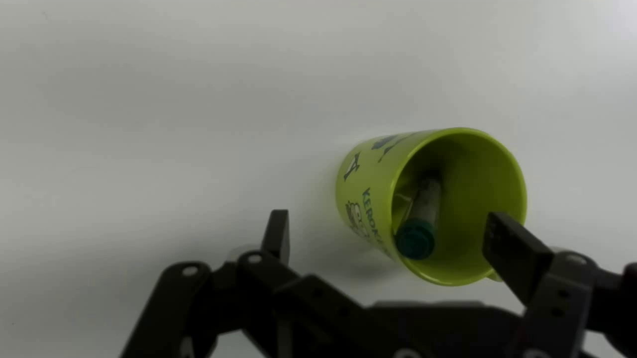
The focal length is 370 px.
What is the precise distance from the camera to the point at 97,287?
236mm

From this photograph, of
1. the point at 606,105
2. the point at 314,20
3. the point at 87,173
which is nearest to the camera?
the point at 87,173

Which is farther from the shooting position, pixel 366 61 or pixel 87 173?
pixel 366 61

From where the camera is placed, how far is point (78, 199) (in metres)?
0.229

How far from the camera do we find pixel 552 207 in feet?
1.039

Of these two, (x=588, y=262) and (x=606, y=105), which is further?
(x=606, y=105)

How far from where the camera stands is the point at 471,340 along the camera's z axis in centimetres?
8.4

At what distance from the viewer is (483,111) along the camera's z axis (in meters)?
0.292

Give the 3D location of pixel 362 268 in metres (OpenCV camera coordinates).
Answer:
(0.032, 0.067, 0.280)

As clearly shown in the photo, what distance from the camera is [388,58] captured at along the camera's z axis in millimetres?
269

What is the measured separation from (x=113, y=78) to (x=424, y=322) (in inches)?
8.98

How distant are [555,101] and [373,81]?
164 mm

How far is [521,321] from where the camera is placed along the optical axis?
0.261ft

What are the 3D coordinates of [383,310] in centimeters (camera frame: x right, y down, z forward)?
(1.7, 3.5, 9.7)

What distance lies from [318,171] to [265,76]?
0.248 feet

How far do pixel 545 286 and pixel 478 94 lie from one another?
0.227 m

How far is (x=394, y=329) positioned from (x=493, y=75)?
0.271 meters

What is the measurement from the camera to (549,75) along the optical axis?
30.3cm

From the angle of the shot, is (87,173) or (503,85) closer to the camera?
(87,173)

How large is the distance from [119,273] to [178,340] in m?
0.187

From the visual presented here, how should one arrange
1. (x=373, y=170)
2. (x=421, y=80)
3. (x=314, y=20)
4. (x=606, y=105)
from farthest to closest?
(x=606, y=105) → (x=421, y=80) → (x=314, y=20) → (x=373, y=170)

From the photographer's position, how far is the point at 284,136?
256 mm

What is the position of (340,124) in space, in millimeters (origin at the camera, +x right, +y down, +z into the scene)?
(14, -41, 265)
